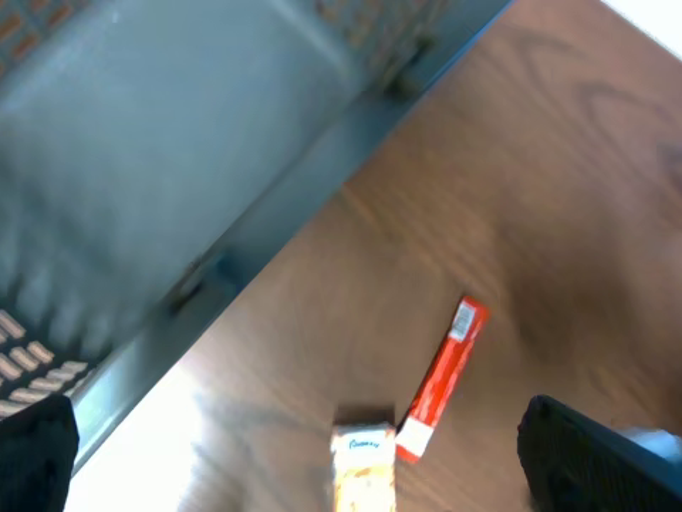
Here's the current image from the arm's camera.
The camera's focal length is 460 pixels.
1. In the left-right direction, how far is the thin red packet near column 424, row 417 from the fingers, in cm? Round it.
right 12 cm
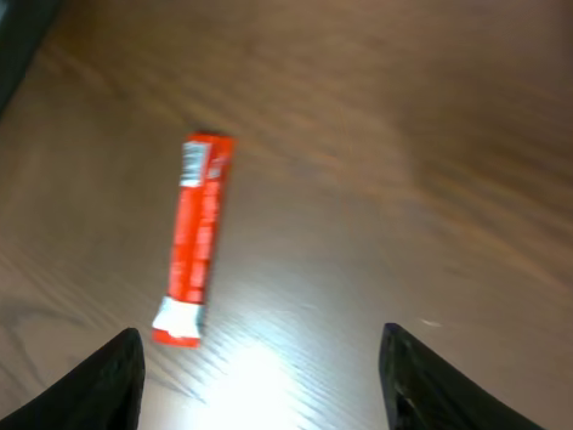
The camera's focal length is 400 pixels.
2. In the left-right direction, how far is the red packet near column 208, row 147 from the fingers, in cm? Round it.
left 4 cm
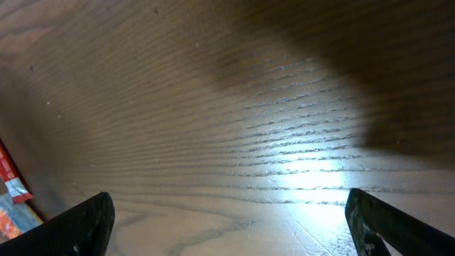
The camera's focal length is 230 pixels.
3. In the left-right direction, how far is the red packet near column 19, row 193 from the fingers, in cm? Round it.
left 29 cm
